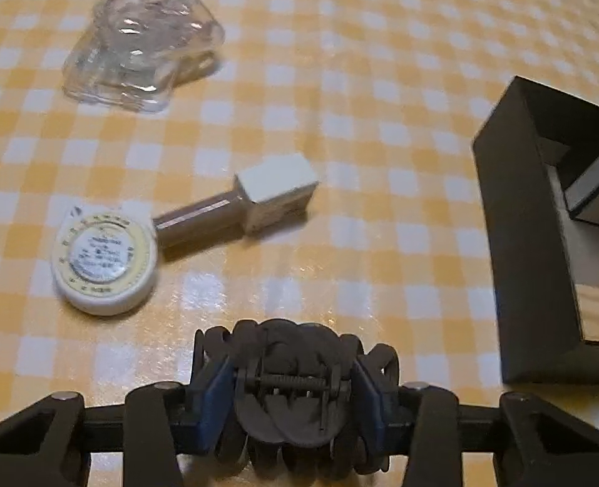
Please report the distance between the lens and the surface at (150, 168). ~25.2 centimeters
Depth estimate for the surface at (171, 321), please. ~21.5 centimeters
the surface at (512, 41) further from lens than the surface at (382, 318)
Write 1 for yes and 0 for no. 1
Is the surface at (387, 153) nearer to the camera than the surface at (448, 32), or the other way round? the surface at (387, 153)
